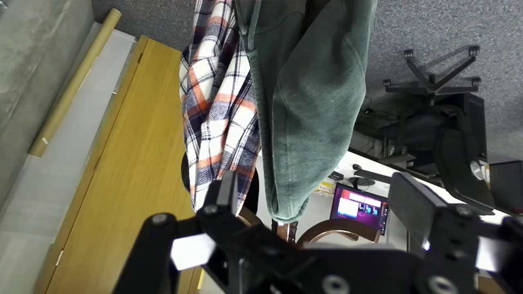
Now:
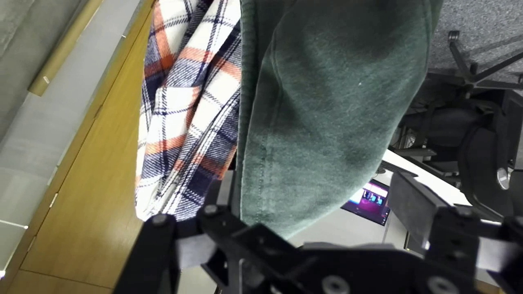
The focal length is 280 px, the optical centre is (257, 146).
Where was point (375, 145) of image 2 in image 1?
[346, 131]
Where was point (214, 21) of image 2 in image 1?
[233, 75]
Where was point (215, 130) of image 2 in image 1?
[242, 147]
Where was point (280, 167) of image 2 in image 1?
[296, 153]
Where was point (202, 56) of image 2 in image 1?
[229, 98]
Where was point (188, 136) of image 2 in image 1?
[225, 152]
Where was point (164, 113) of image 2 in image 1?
[209, 138]
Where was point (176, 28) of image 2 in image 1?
[206, 82]
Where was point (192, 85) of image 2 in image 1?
[224, 118]
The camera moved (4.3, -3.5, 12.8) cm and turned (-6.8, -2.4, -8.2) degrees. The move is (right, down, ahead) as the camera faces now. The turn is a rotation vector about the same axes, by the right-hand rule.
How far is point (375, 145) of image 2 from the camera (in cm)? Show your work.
Match in image 1: (346, 131)
Lens distortion: small
Without the rotation = (346, 131) rotated by (6.8, 2.4, 8.2) degrees = (364, 111)
Parallax in y = 111 - 145 = -34 px
Pixels from centre = 111 - 146 = -35 px
Depth = (focal length * move down - pixels from centre * move ahead) / parallax = (280 * (-3.5) - (-35) * 12.8) / (-34) = (-980 - (-448)) / (-34) = -532 / (-34) = 15.6 cm
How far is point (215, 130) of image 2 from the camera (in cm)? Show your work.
Match in image 1: (242, 147)
Lens distortion: small
Without the rotation = (242, 147) rotated by (6.8, 2.4, 8.2) degrees = (256, 112)
Parallax in x = 256 - 215 = 41 px
Pixels from centre = 256 - 257 = -1 px
Depth = (focal length * move right - pixels from centre * move ahead) / parallax = (280 * 4.3 - (-1) * 12.8) / 41 = (1204 - (-12.8)) / 41 = 1216.8 / 41 = 29.7 cm
